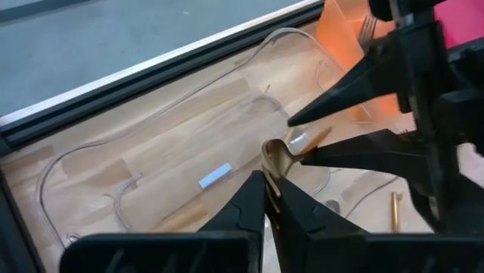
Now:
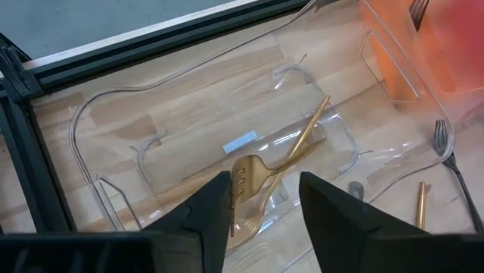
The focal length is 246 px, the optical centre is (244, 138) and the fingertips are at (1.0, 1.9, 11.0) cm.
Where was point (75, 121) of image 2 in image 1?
[45, 175]
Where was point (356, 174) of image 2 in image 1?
[331, 193]
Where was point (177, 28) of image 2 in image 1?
[147, 72]
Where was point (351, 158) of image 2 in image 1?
[324, 177]
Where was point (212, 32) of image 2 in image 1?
[180, 72]
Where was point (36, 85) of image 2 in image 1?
[3, 145]
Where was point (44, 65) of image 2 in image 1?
[11, 122]
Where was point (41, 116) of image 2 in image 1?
[10, 173]
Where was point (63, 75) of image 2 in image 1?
[31, 130]
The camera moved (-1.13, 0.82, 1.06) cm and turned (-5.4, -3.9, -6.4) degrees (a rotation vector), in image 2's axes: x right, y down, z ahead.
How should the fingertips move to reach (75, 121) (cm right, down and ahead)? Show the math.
In image 1: (45, 175)
Lens distortion: small
Without the rotation = (45, 175) rotated by (5.4, 3.9, 6.4) degrees = (71, 130)
Parallax in y = 130 - 121 = 9 px, too small to triangulate
Depth ~ 25.1 cm
Right of the camera ~ -17.5 cm
Down from the camera ~ -1.8 cm
Offset = (right, down, depth) - fingertips = (-17.5, -1.8, 25.1) - (1.0, 1.9, 11.0) = (-18.5, -3.7, 14.1) cm
Between the fingers? no
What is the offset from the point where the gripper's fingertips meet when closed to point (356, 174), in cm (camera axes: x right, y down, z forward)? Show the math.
In image 1: (331, 193)
Lens distortion: small
Without the rotation = (331, 193) rotated by (5.4, 3.9, 6.4) degrees = (343, 181)
Parallax in x = 343 - 356 = -13 px
Pixels from centre = 343 - 244 = 99 px
Depth = (focal length * move right - pixels from centre * move ahead) / parallax = (246 * (-1.13) - 99 * 1.06) / (-13) = (-277.98 - 104.94) / (-13) = -382.92 / (-13) = 29.5 cm
Right of the camera ~ 13.6 cm
Down from the camera ~ 4.3 cm
Offset = (right, down, depth) - fingertips = (13.6, 4.3, 29.5) - (1.0, 1.9, 11.0) = (12.6, 2.4, 18.5) cm
Between the fingers? no
